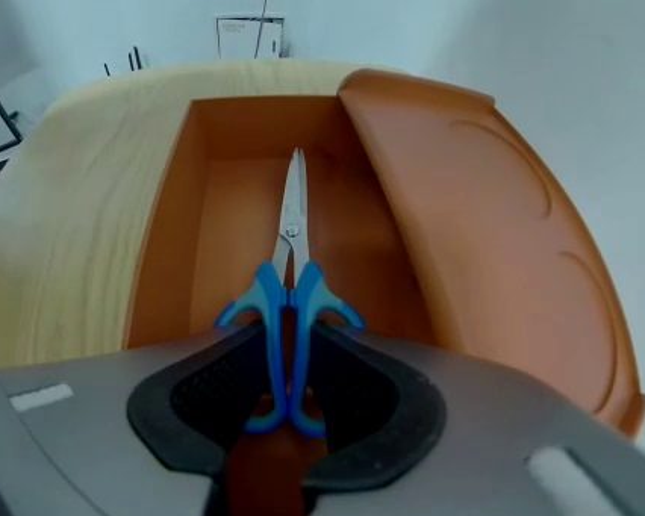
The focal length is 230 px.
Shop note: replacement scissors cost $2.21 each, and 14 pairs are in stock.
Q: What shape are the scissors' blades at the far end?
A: Narrow and tapered
Q: I'd like the distance from the camera to the point at 239,49.
A: 674 mm
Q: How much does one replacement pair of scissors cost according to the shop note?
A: One replacement pair of scissors costs $2.21.
Q: Which sits in front relative to the camera, the orange lid at 491,236 or the point at 277,167?
A: the orange lid at 491,236
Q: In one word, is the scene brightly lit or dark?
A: Bright
Q: Find the distance between the orange lid at 491,236 and the point at 239,49.
A: 1127 mm
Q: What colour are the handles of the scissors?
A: Blue
Q: Give me the depth of the point at 109,265.
A: 110 mm
